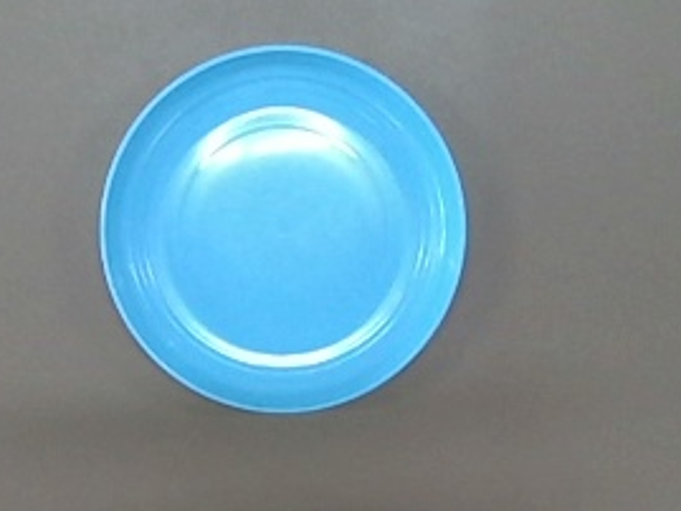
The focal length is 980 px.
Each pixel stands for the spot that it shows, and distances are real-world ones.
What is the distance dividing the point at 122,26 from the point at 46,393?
0.209 m

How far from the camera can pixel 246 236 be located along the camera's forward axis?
549 mm

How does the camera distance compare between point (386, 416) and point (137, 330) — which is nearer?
point (137, 330)

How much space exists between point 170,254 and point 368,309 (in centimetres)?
11.4

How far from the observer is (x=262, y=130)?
54.6 centimetres

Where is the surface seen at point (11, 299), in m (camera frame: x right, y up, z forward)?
(-0.188, -0.025, 0.548)

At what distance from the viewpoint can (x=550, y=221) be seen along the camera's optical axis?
0.569m

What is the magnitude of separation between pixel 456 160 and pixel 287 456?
194 millimetres

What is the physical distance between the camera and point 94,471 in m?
0.558

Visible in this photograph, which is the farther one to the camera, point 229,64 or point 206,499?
point 206,499

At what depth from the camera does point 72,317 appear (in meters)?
0.551

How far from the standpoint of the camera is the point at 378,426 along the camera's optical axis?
570mm

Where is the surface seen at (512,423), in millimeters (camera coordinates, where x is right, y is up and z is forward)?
(100, -99, 576)

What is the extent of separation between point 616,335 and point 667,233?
6.3cm

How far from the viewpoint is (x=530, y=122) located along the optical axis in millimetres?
564

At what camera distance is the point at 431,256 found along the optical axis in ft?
1.807
